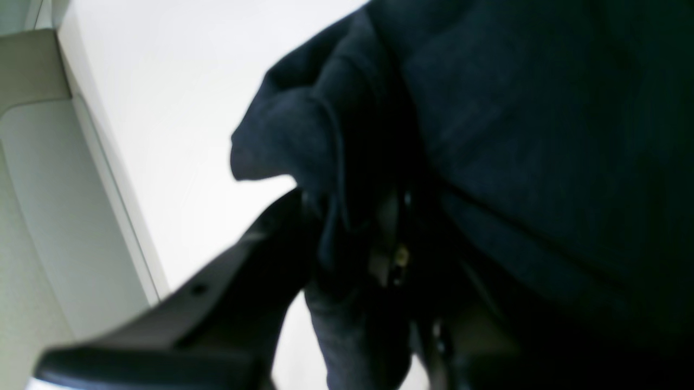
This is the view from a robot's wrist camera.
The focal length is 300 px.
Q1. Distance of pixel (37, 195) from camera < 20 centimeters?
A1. No.

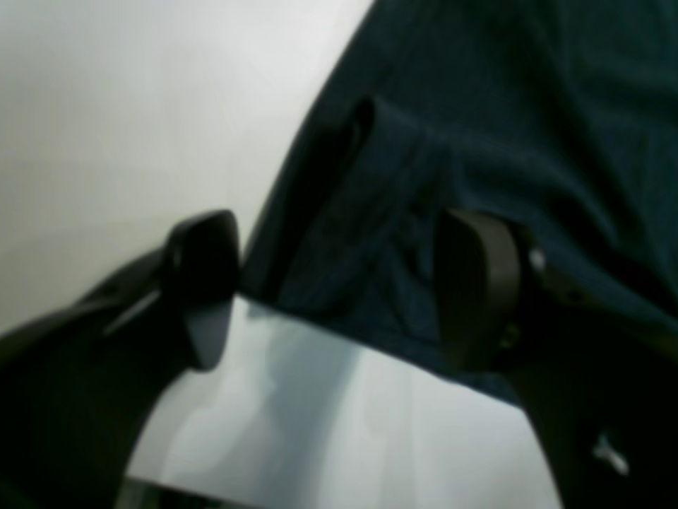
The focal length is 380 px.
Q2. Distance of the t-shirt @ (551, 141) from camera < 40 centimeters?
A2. Yes.

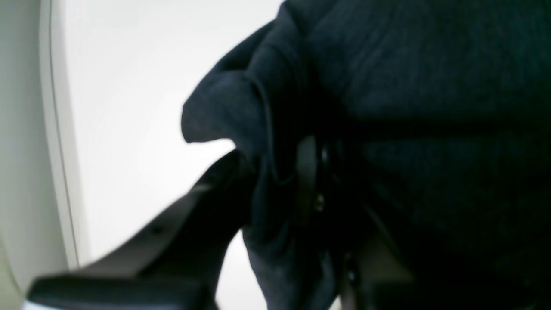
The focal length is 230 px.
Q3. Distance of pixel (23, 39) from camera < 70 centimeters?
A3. Yes.

